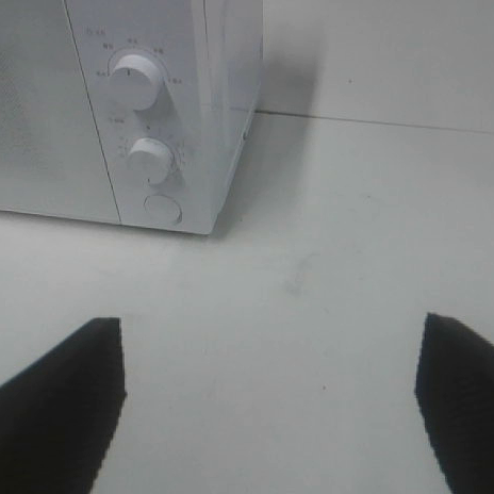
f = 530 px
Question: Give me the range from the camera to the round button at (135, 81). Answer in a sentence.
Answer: Its depth is about 39.2cm.

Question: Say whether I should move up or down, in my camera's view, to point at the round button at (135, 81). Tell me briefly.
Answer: Up, as the camera sees it.

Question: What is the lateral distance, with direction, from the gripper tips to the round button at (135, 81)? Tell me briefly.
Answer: Probably 9.2cm to the left.

